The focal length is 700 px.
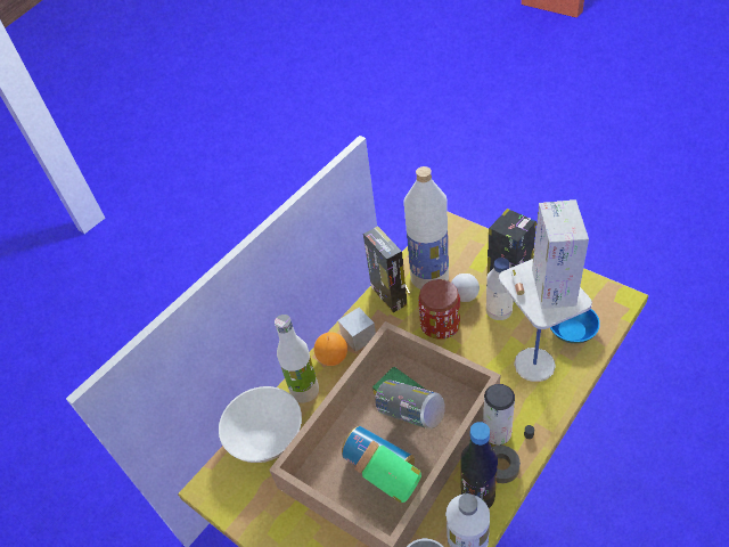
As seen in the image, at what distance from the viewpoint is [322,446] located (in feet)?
4.39

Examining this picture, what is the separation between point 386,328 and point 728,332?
128.3 centimetres

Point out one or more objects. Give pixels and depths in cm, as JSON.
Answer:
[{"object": "bottle", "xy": [426, 229], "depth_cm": 142.6}, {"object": "box", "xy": [559, 253], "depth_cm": 110.1}, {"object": "cube", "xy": [357, 328], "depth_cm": 145.2}, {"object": "bowl", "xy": [260, 424], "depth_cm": 138.4}]

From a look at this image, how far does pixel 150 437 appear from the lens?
1551 mm

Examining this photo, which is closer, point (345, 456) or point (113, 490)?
point (345, 456)

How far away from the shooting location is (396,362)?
1447 millimetres

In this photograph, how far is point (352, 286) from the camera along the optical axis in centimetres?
202.0

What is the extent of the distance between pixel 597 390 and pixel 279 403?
1081 millimetres

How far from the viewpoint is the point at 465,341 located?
1.47 meters

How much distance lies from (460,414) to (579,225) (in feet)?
1.50

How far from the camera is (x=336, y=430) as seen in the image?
1.36 metres

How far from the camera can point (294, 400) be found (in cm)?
135.2

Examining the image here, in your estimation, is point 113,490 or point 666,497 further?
point 113,490

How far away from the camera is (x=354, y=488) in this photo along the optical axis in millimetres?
1275

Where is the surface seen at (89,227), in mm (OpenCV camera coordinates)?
(-1084, -182, 2753)

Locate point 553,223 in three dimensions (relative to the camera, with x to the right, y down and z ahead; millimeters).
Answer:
(299, -79, 1107)

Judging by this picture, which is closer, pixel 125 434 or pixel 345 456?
pixel 345 456

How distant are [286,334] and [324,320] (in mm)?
701
